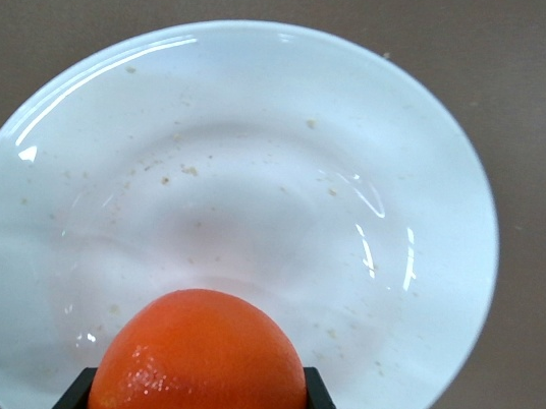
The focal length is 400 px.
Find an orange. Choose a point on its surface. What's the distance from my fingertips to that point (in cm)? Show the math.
Where the fingertips would meet: pixel (200, 382), depth ≈ 16.4 cm
Orange: pixel (198, 391), depth ≈ 11.1 cm
Forward = object depth − fingertip depth = 11.1 − 16.4 = -5.3 cm
Right of the fingertips ≈ 0.3 cm
Down from the fingertips ≈ -1.8 cm
Total distance = √(forward² + right² + down²) = √((-5.3)² + 0.3² + (-1.8)²) = 5.6 cm
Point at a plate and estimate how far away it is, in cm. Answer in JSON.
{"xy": [259, 162], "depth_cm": 16.1}
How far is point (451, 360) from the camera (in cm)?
18.0
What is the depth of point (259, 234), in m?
0.175
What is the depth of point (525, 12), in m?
0.157
